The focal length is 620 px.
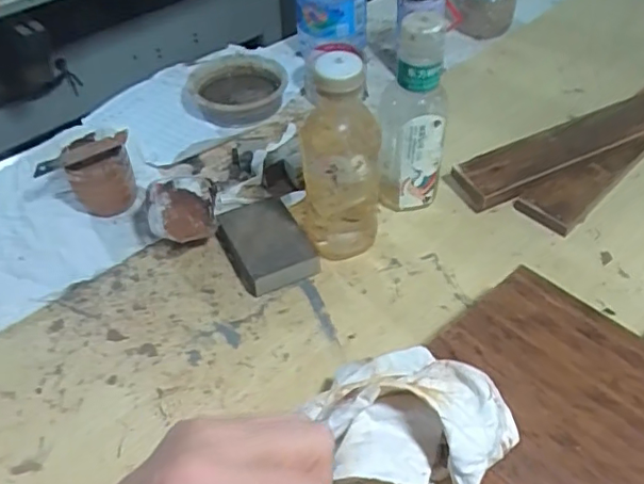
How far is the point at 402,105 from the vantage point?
0.577 m

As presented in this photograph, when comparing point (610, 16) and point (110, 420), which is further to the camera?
point (610, 16)

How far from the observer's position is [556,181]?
0.666 m

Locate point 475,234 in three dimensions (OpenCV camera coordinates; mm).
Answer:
(159, -8, 638)

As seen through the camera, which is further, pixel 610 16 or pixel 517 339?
pixel 610 16

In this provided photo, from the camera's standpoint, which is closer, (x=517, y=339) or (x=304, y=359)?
(x=517, y=339)

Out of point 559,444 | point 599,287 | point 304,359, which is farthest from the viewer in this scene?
point 599,287

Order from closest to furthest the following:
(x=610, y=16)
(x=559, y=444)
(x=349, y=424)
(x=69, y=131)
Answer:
(x=349, y=424) < (x=559, y=444) < (x=69, y=131) < (x=610, y=16)

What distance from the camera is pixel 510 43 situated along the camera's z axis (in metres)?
0.871

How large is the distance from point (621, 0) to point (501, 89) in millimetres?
382

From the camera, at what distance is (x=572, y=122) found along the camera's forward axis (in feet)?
2.366

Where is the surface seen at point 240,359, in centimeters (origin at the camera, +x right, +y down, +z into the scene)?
(-7.2, 10.3, 54.3)

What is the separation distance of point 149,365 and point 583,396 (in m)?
0.355

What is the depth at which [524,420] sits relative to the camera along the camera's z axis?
0.435 meters

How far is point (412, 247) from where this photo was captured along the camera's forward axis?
0.628 meters

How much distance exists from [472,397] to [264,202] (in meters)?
0.313

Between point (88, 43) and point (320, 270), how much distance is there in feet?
3.752

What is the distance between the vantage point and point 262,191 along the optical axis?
2.239 feet

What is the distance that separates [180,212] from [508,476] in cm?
41.1

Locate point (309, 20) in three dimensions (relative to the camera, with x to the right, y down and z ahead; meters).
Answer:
(-0.017, -0.293, 0.821)

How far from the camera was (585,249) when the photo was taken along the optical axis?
2.053 feet

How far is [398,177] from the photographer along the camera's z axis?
2.058ft

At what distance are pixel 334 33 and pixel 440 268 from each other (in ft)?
1.243
